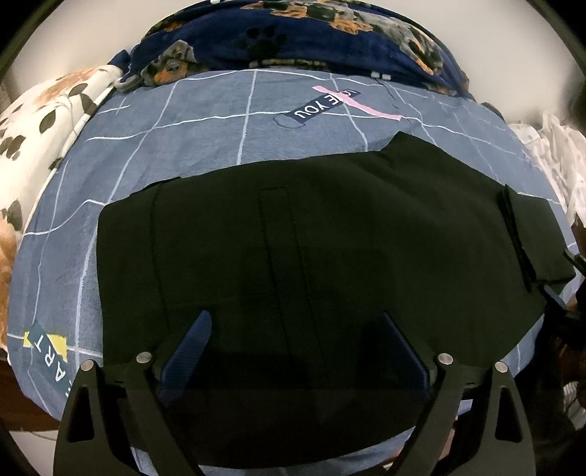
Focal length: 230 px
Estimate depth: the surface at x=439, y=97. From where the picture was taken, the surface at x=439, y=97 is about 0.335 metres away.
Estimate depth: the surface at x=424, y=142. From where the picture was taken, the surface at x=424, y=142 is about 0.195 metres away.
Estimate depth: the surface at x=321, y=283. From where the picture was taken, the surface at x=321, y=283 is about 0.117 metres away.
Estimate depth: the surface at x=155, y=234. From where the picture was taken, the surface at x=155, y=234 is about 0.111 metres away.
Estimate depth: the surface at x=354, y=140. From where the picture was taken, the surface at x=354, y=140 is about 0.211 metres away.
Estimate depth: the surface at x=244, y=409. From where the picture was taken, the surface at x=244, y=409 is about 0.087 metres away.
